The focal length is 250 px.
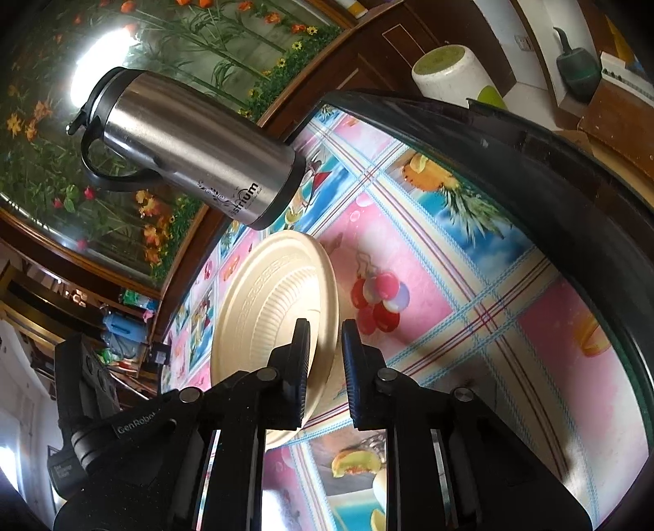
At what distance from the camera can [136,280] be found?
1.236m

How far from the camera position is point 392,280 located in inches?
5.76

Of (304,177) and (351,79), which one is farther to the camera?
(351,79)

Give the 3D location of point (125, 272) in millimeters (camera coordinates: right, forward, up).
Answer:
(-1203, 1191, -31)

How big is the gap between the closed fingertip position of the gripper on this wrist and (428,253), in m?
0.073

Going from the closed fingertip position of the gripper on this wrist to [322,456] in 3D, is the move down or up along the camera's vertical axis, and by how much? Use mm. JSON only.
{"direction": "down", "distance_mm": 84}

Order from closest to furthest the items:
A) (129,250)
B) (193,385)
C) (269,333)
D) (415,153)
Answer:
(415,153)
(269,333)
(193,385)
(129,250)

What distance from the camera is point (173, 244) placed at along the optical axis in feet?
3.855

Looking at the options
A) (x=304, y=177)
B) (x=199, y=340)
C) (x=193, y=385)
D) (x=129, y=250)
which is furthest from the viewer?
(x=129, y=250)

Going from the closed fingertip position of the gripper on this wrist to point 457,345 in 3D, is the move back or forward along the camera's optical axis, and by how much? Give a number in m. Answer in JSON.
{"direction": "back", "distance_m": 0.027}

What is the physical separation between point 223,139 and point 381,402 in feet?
0.915

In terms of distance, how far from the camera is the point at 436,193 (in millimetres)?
143

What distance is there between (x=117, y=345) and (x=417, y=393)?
2117 mm

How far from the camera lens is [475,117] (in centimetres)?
13.8

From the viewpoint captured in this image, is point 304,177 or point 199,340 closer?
point 304,177

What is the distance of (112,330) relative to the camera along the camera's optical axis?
1.271 meters

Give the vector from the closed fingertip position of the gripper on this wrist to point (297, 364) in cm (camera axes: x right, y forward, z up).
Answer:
(-1.0, -4.2, 0.1)

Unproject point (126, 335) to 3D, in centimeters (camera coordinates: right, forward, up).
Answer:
(-139.2, 133.9, -48.8)

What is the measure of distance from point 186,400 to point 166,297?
5.125 ft

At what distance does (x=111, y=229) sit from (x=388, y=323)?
1521 millimetres

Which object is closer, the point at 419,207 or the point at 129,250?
the point at 419,207

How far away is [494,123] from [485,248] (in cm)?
10.3

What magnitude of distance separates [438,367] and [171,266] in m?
1.462

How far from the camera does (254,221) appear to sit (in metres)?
0.308

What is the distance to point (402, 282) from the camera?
5.53 inches

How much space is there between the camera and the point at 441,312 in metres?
0.116

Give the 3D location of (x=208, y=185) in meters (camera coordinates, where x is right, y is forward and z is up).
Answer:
(-0.133, 0.261, 0.095)
